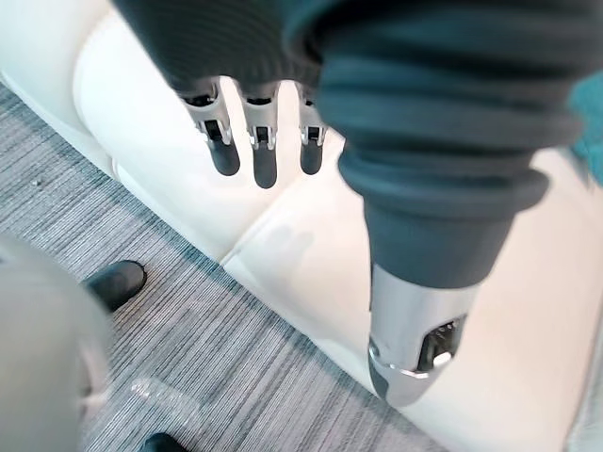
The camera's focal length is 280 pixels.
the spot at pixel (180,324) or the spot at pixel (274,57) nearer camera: the spot at pixel (274,57)
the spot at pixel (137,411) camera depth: 52.4 cm
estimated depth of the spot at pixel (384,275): 6.8 cm
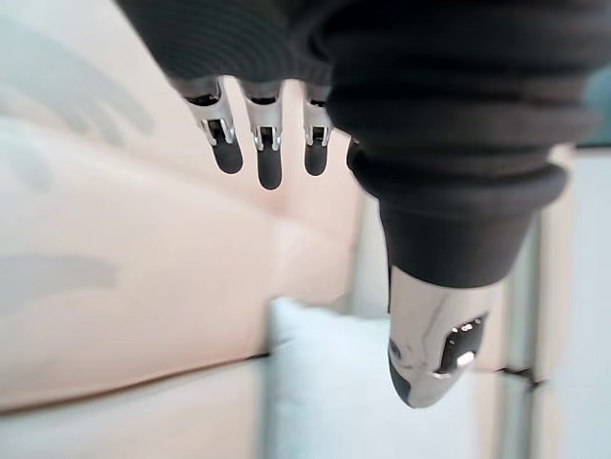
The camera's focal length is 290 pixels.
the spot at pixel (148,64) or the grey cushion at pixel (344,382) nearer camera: the spot at pixel (148,64)
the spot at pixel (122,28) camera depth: 20.2 cm
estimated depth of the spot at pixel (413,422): 41.7 cm
